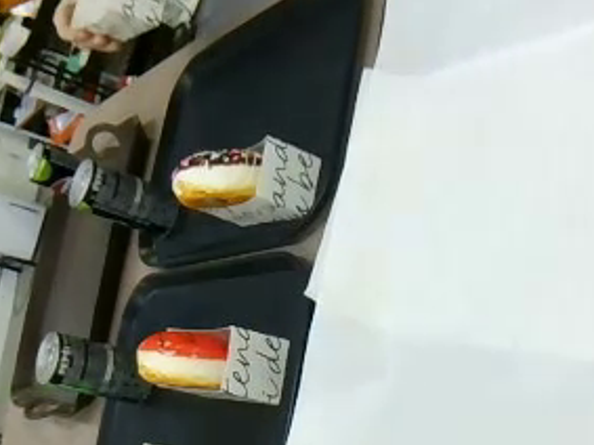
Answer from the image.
Question: Not the length, the width: how wide is the donuts at (x=219, y=179)?
(a) 5.4 in (b) 3.0 in (c) 1.7 in
Answer: c

Question: Next: the donuts at (x=219, y=179) or the white paper at (x=563, y=229), which is closer to the camera?
(a) the white paper (b) the donuts
Answer: a

